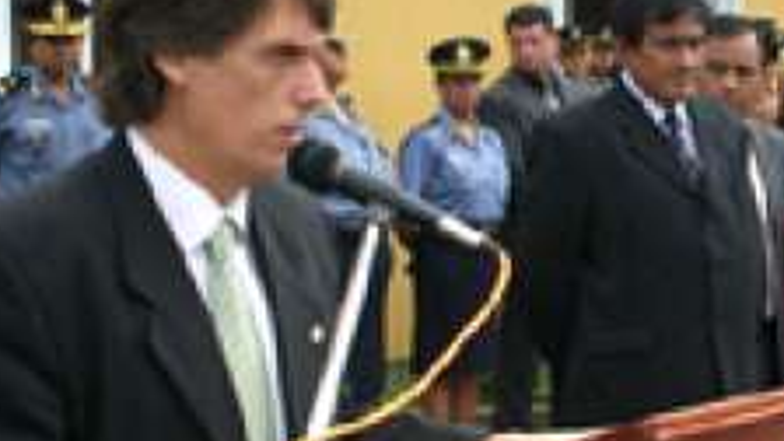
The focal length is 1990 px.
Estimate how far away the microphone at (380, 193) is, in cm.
243.9
